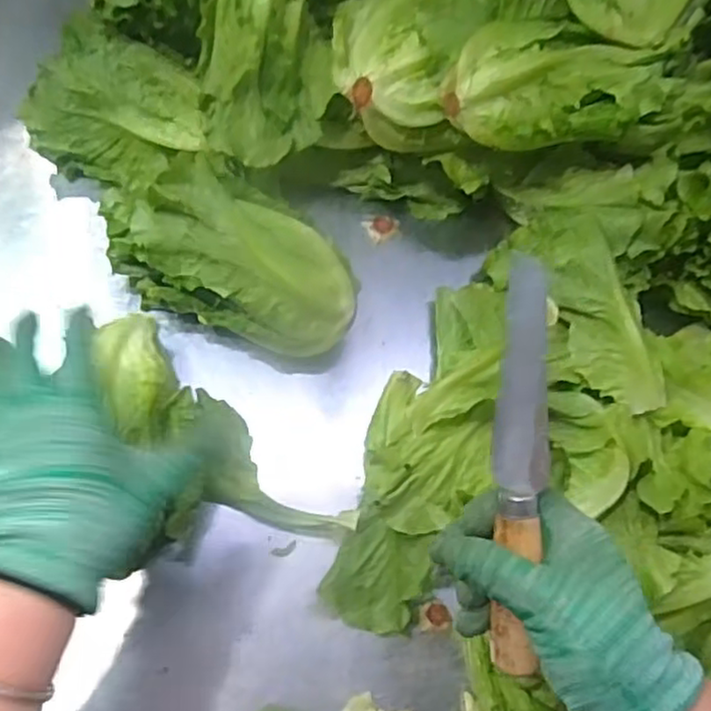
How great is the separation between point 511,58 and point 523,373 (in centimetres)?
24.8

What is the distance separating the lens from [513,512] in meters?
0.346

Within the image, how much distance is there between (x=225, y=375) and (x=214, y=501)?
365 mm

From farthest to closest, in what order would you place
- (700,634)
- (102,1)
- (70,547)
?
(102,1), (700,634), (70,547)

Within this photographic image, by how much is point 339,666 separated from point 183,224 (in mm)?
312

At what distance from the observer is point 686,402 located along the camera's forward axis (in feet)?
1.610

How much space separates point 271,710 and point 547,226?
0.392 meters

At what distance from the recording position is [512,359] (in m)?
0.336

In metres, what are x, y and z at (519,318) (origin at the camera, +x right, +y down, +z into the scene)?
(0.073, -0.015, 0.330)

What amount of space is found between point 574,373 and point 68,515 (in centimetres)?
32.8

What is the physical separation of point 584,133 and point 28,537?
16.42 inches

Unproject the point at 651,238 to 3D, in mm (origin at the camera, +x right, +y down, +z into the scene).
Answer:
(199, -77, 515)

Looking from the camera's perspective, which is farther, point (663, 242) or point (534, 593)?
point (663, 242)

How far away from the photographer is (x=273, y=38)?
51.1 centimetres

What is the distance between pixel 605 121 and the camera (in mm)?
490

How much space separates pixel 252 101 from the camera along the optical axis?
52.1 centimetres

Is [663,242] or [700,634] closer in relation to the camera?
[700,634]

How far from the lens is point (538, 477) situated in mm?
344

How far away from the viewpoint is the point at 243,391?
82.4 centimetres

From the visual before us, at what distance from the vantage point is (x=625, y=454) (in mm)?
429

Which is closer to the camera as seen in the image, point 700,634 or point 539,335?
point 539,335

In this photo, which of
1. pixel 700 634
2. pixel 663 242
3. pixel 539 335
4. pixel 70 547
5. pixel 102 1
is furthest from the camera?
pixel 102 1

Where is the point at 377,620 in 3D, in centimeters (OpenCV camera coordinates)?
(1.4, 17.5, 45.4)
